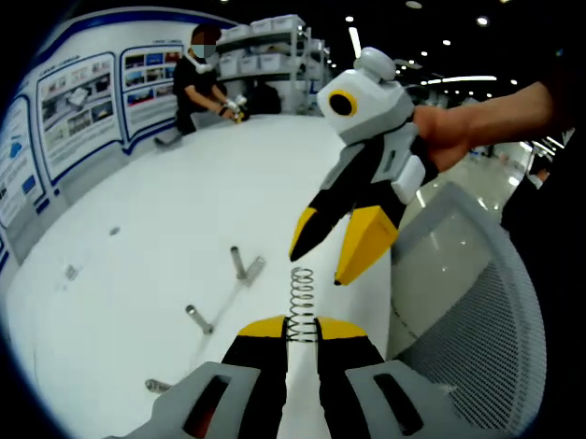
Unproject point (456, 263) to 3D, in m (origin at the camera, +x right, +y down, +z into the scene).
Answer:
(0.224, 0.059, 0.198)

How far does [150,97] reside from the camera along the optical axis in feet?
4.991

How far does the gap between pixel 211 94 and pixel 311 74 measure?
7.377ft

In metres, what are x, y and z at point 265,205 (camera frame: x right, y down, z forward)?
(-0.058, -0.029, 0.425)

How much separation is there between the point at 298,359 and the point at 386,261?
20.9 cm

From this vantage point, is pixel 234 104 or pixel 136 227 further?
pixel 234 104

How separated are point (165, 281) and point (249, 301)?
0.145m

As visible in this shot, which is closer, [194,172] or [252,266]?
[252,266]

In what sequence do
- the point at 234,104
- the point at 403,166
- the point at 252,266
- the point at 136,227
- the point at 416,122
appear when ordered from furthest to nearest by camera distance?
the point at 234,104 > the point at 136,227 > the point at 252,266 > the point at 416,122 > the point at 403,166

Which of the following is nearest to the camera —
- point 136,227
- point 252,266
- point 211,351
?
point 211,351

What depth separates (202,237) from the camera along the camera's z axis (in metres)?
0.343

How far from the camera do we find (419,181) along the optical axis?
0.117 meters

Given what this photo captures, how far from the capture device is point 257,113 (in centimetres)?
208.1

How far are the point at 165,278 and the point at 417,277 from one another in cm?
40.3

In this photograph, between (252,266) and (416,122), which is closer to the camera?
(416,122)

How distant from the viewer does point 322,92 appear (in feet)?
0.499

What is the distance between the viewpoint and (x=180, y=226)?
36.7cm

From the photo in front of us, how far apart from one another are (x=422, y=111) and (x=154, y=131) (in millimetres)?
2611

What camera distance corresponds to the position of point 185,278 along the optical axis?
26.7 cm

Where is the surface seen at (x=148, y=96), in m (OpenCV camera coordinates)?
(-1.661, -1.416, 1.479)

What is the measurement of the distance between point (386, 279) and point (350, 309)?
0.261 ft

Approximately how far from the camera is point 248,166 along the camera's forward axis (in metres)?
0.606

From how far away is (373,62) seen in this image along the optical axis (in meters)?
0.117
